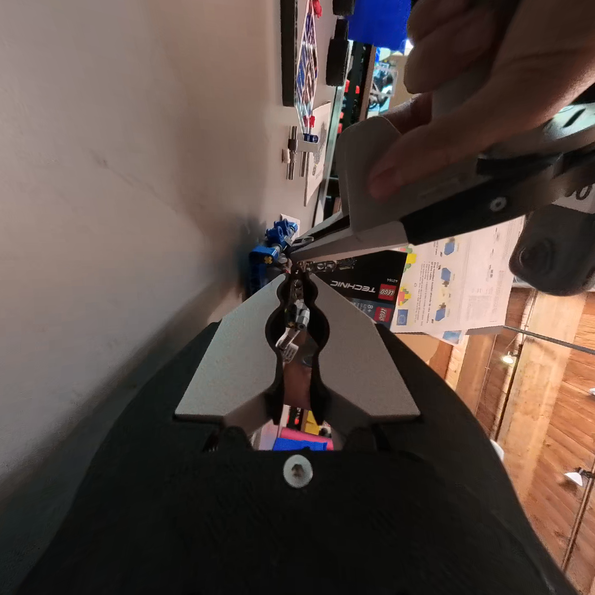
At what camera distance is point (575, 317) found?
106.46 inches

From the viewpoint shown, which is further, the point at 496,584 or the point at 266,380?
the point at 266,380

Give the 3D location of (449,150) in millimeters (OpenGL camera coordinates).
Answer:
(60, 58, -99)

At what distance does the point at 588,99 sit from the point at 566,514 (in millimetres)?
4219

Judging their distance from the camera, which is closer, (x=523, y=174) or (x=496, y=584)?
(x=496, y=584)

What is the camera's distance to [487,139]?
94 millimetres

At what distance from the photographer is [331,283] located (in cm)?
33.6

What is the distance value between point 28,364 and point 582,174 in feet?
0.593

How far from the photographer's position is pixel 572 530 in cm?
239.0

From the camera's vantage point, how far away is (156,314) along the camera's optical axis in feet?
0.278

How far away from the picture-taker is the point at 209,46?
8.7cm

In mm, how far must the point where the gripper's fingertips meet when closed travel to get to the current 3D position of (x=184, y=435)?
108

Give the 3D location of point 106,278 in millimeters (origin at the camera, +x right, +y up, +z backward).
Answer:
(-49, 5, -64)

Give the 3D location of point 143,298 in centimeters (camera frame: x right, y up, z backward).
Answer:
(-4.8, 0.0, -7.7)

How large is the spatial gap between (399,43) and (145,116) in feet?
1.718

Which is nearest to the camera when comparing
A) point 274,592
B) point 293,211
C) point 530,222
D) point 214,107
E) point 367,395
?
point 274,592

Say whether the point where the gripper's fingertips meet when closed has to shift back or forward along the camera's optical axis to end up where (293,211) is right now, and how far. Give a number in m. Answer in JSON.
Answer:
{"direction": "forward", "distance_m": 0.124}

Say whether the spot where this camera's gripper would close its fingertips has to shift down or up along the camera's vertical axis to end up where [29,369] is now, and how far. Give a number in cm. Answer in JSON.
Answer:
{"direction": "down", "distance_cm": 2.9}

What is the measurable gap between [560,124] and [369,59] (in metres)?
2.025

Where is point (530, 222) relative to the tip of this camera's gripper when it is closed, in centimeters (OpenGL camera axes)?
(15.2, 3.5, -1.0)

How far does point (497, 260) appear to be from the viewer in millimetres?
562

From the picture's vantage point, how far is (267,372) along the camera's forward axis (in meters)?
0.075

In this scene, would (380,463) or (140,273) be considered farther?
(140,273)

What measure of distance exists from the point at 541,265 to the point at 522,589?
184mm

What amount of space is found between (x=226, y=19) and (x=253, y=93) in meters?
0.033

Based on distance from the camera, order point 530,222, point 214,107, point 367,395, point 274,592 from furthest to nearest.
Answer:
point 530,222, point 214,107, point 367,395, point 274,592

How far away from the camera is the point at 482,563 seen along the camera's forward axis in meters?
0.039
